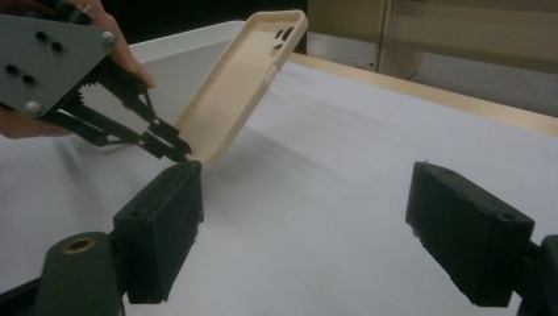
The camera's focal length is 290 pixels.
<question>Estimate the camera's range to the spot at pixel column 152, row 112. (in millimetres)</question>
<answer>240</answer>
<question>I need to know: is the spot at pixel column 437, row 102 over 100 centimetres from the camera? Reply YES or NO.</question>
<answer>NO</answer>
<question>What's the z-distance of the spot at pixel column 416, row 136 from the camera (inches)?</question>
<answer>13.0</answer>
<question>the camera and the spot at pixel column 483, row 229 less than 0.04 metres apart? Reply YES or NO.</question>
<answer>NO</answer>
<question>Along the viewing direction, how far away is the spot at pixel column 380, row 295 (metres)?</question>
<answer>0.187</answer>
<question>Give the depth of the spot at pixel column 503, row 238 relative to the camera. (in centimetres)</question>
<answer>6.5</answer>
